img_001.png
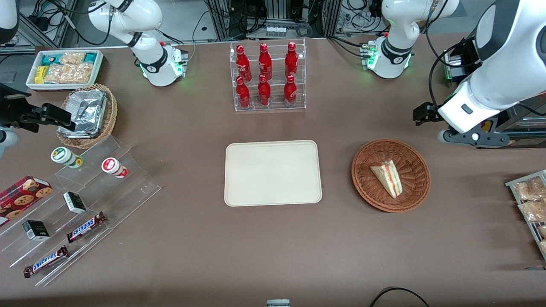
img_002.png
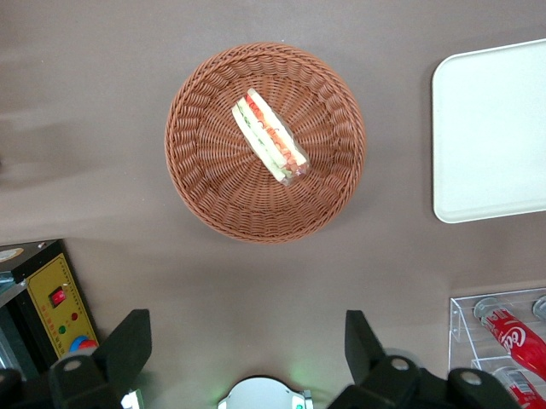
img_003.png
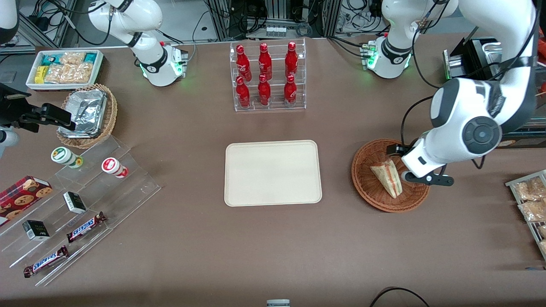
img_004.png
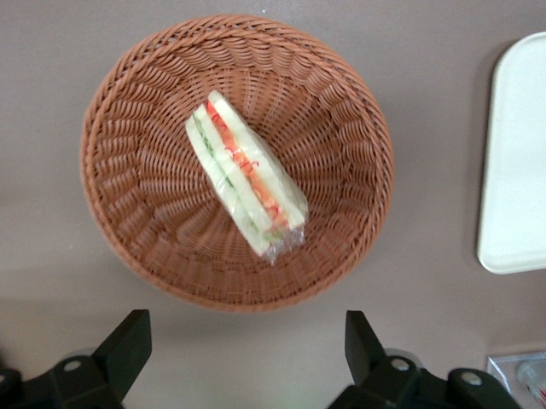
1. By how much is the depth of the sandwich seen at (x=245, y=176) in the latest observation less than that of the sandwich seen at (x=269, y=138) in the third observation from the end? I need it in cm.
17.2 centimeters
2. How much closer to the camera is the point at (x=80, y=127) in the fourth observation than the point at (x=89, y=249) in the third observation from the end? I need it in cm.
26.7 centimeters
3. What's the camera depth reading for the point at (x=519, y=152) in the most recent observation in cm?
about 35.5 centimeters
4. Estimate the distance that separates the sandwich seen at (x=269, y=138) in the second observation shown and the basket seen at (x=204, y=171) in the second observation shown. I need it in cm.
about 15.5 centimeters
